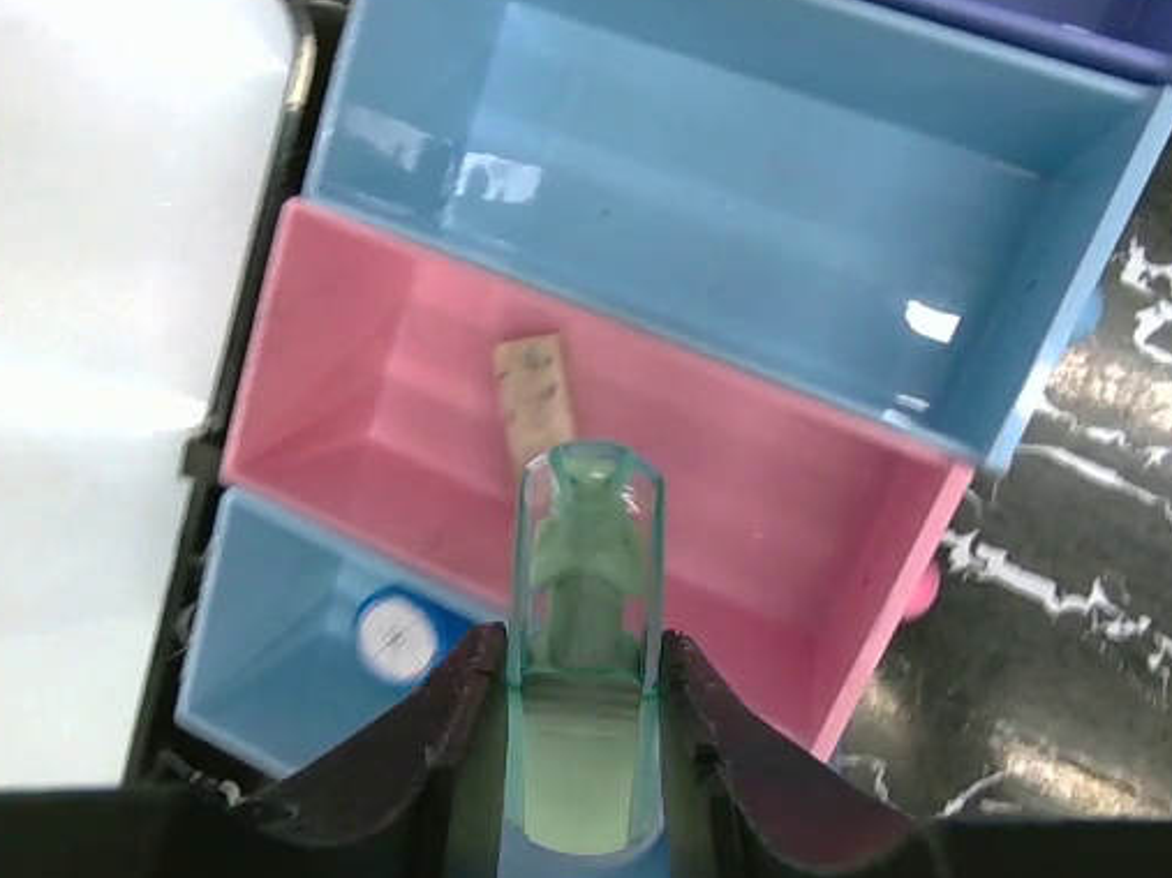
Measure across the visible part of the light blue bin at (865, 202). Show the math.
Real size ≈ 16.6 cm
Edge pixels: (336, 62), (1093, 280)
Size in pixels = sqrt((1093 - 336)^2 + (280 - 62)^2) = 788 px
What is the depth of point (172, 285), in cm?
26.6
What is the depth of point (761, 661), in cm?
24.6
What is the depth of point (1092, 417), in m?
0.24
